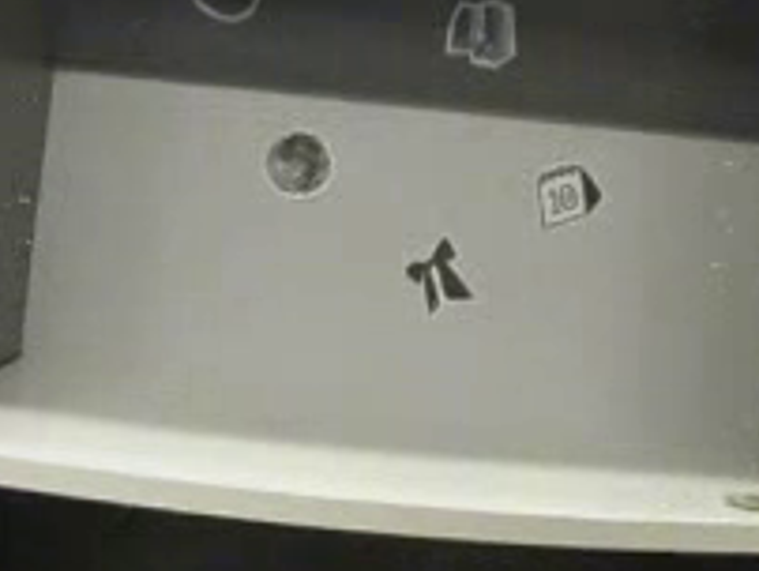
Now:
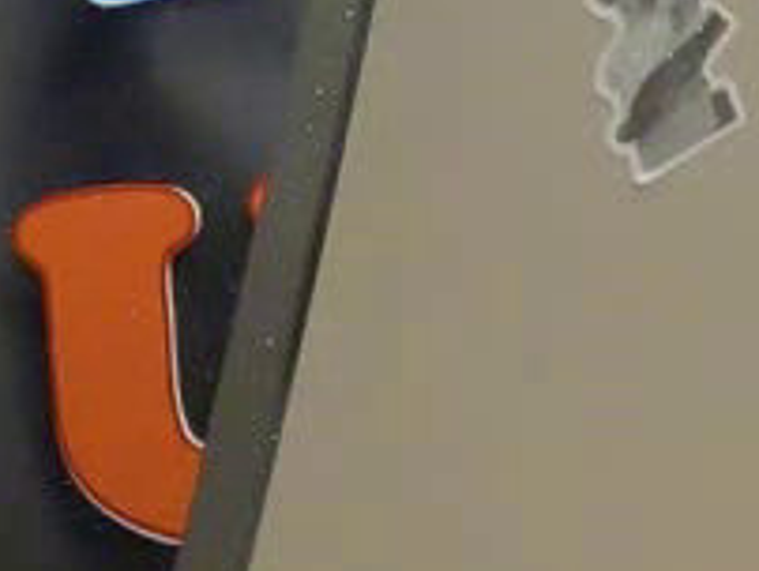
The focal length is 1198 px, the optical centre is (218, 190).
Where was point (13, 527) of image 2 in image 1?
out of view
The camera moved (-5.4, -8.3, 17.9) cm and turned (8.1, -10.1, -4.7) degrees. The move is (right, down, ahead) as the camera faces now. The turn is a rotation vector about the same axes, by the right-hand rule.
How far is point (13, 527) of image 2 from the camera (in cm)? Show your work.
In image 1: out of view, so can't triangulate
Estimated depth ≈ 86.6 cm
